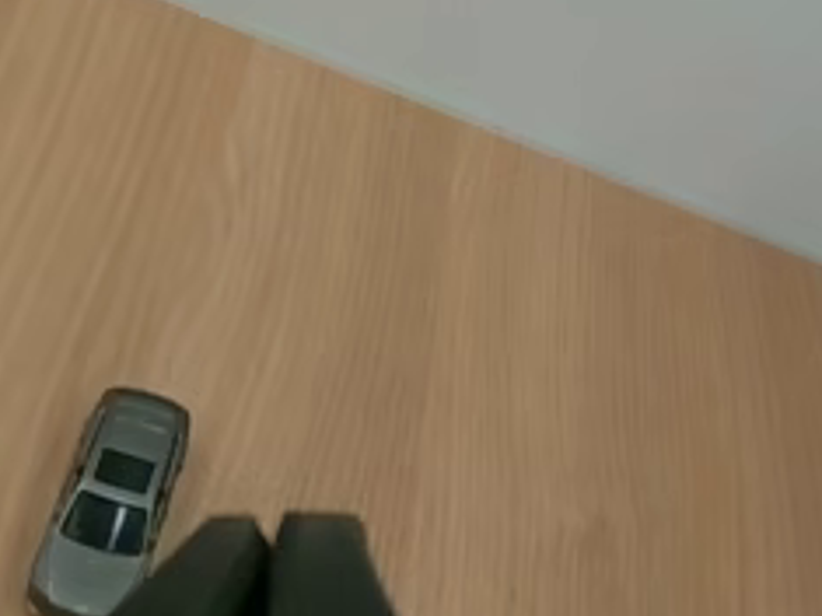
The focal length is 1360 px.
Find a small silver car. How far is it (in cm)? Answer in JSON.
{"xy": [92, 554], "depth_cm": 32.0}
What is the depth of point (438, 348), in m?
0.43
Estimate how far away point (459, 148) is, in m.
0.50
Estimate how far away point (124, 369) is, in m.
0.38
